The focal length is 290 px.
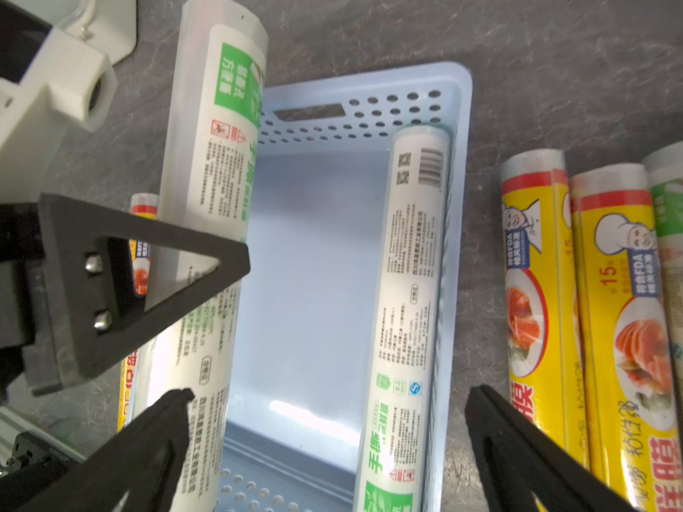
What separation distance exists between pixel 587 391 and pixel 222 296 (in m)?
0.236

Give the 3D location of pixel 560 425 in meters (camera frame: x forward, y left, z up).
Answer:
(0.190, -0.136, -0.099)

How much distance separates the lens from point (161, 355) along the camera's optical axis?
0.463 ft

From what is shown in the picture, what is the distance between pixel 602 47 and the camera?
242mm

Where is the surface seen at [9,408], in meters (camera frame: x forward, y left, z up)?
(0.439, 0.539, -0.230)

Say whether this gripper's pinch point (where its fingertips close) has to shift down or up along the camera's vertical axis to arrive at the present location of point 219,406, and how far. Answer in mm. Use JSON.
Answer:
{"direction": "down", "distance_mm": 29}

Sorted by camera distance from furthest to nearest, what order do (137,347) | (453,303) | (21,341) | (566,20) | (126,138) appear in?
(126,138)
(566,20)
(453,303)
(137,347)
(21,341)

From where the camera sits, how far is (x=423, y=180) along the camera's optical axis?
22.6 cm

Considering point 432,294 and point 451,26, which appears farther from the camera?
point 451,26

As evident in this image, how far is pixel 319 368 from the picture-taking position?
28.1cm

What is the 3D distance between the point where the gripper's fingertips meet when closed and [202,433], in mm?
95

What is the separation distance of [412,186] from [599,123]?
0.156m

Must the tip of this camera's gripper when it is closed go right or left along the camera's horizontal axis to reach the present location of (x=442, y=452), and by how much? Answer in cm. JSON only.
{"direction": "right", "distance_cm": 6.3}

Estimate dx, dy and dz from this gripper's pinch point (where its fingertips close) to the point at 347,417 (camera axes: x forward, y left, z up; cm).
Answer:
(17.1, -0.9, -8.9)

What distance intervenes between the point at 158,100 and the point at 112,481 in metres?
0.491

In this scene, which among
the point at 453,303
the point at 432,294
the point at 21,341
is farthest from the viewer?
the point at 432,294

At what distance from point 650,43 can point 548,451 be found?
319 millimetres

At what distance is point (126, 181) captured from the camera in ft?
1.355

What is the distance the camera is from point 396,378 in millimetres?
212

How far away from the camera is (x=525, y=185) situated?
21.2cm

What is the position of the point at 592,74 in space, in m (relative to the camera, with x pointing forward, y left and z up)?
(0.242, -0.203, 0.138)

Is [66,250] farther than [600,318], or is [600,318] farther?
[600,318]

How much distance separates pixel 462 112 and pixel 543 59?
0.133 meters

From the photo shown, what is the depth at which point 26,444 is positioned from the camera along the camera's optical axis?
1.312 feet

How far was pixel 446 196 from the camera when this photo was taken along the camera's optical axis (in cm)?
22.5

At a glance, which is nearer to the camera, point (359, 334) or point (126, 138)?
point (359, 334)

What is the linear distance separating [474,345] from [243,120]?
0.760ft
